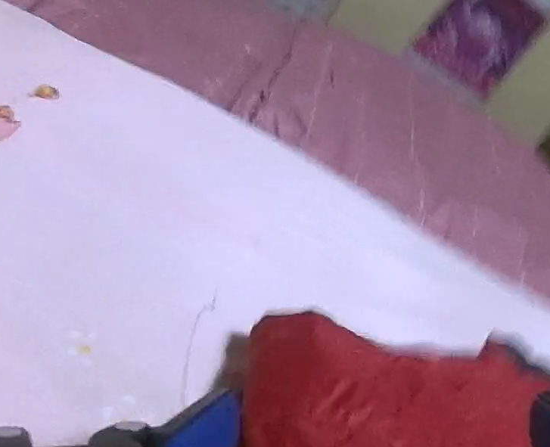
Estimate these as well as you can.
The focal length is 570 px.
whats closer to the camera the surface at column 479, row 274 or the surface at column 402, row 29

The surface at column 479, row 274.

Estimate the real-world distance between the surface at column 420, row 219 and the surface at column 479, row 274. In m, please. Roughly is fine.

~0.6 meters.

Less than 0.75 meters from the camera: is that where the surface at column 444, row 152 is? Yes or no?

No.

how far between the surface at column 494, row 184 and the surface at column 402, row 29
In m, please. Roughly is fine.

~1.0 meters.

Checking: how far is the surface at column 528, row 59 from the surface at column 433, row 337 (m)? Roughly is fine.

~2.1 meters.

Is the surface at column 528, row 59 less than 3 meters out from the lens? Yes or no?

Yes.

